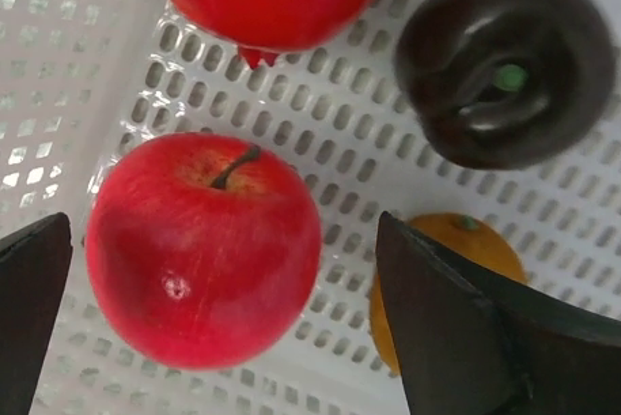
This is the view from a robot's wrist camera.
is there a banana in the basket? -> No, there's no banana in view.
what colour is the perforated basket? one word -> White
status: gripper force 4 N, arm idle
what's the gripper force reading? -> The gripper force is 4 N.
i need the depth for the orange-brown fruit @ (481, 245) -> Around 18.8 cm
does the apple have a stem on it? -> Yes, it does.
